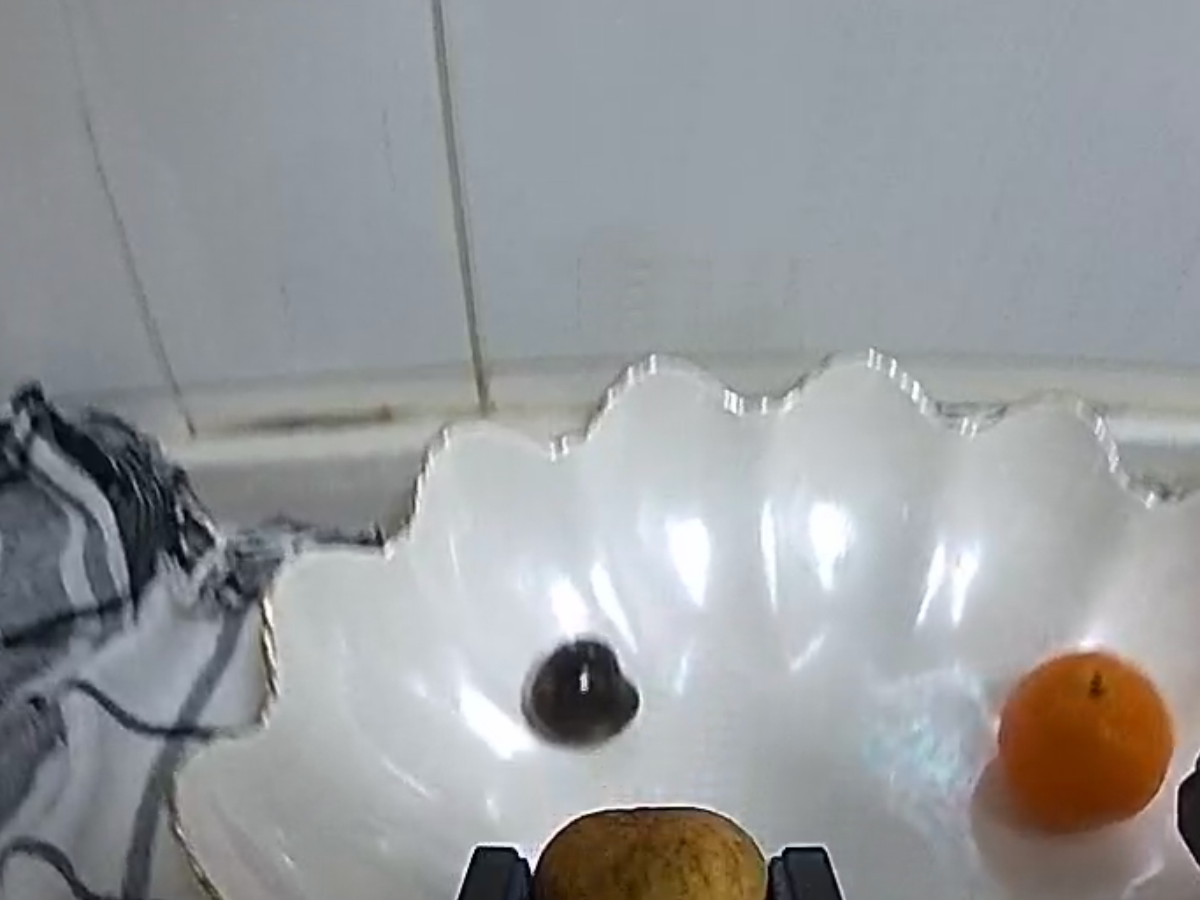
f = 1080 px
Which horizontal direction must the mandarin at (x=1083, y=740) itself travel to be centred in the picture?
left
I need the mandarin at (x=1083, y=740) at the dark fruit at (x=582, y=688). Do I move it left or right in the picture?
left
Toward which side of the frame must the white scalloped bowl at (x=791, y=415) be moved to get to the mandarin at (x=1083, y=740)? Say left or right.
right
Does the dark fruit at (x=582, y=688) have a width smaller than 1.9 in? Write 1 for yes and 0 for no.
1
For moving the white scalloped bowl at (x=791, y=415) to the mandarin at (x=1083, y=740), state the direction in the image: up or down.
down
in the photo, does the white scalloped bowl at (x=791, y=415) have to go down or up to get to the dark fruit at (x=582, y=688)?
down
